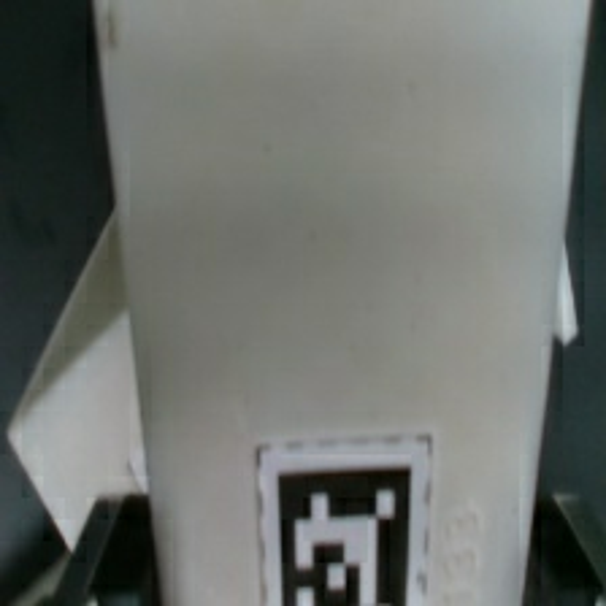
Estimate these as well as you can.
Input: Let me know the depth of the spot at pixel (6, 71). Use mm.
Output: I'd say 197 millimeters.
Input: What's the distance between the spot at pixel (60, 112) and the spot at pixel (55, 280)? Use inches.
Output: Straight line: 1.9 inches.
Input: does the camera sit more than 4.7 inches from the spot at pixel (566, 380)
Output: yes
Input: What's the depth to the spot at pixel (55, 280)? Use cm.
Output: Around 21.7 centimeters.
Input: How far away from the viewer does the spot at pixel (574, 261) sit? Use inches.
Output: It's 10.3 inches away.
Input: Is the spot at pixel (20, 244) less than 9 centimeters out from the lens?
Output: no
